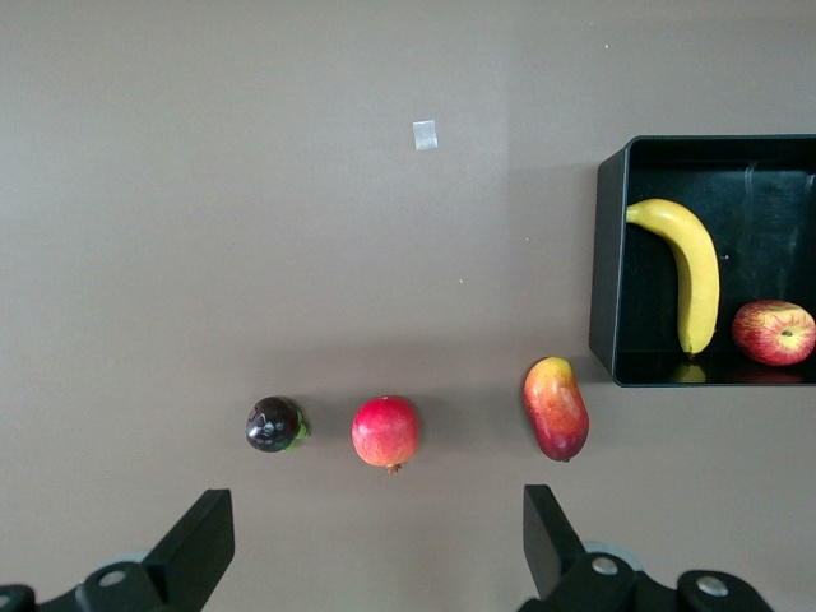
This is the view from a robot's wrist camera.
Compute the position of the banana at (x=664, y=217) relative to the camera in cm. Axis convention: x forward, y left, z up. (52.6, -27.1, 10.1)
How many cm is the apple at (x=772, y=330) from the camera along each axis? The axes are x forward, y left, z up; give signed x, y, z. (51.5, -37.9, -2.0)
